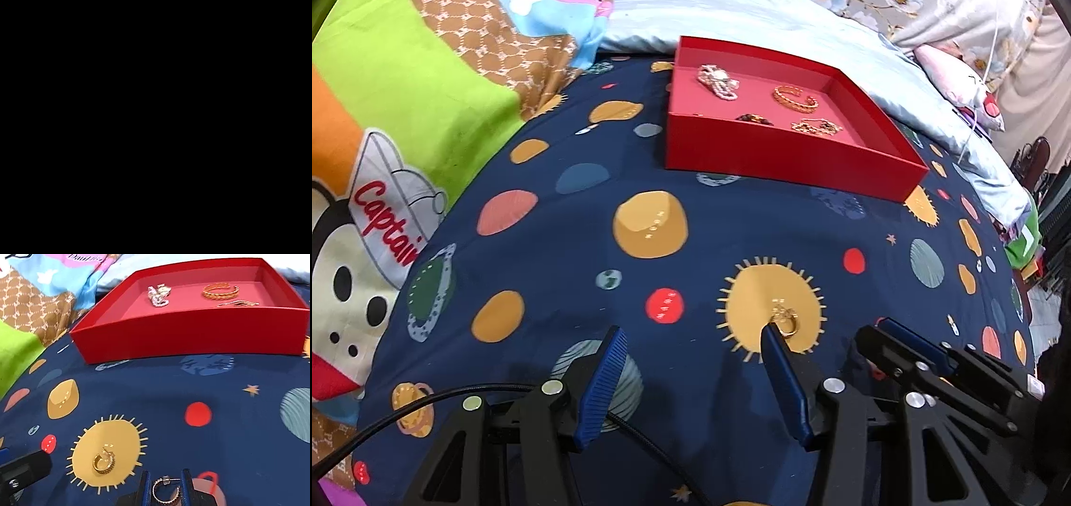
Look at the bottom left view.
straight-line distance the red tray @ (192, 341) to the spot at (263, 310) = 7 centimetres
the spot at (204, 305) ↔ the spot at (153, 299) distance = 9 centimetres
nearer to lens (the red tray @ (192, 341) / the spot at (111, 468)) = the spot at (111, 468)
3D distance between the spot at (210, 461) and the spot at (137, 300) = 32 centimetres
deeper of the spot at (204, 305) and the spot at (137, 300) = the spot at (137, 300)
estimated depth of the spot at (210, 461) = 13 centimetres
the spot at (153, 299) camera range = 34 centimetres
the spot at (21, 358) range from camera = 33 centimetres
